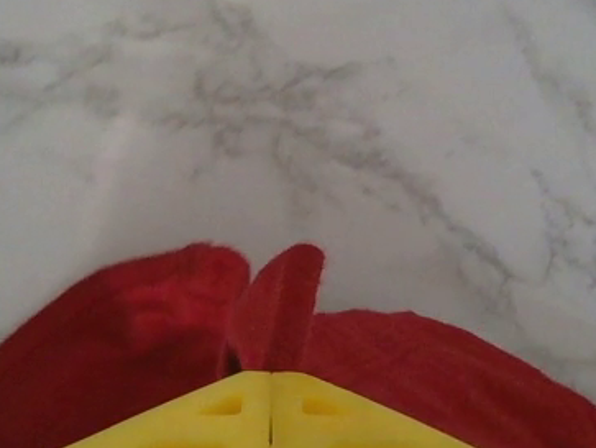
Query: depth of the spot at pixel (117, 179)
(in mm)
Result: 247 mm
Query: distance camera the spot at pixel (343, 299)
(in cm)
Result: 28.2 cm
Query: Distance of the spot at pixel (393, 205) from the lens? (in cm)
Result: 29.3 cm
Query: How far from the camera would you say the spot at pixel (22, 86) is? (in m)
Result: 0.234 m
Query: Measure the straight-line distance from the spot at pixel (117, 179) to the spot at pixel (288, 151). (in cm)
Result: 7.3 cm
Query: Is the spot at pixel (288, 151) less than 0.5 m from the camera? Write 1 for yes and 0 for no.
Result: 1
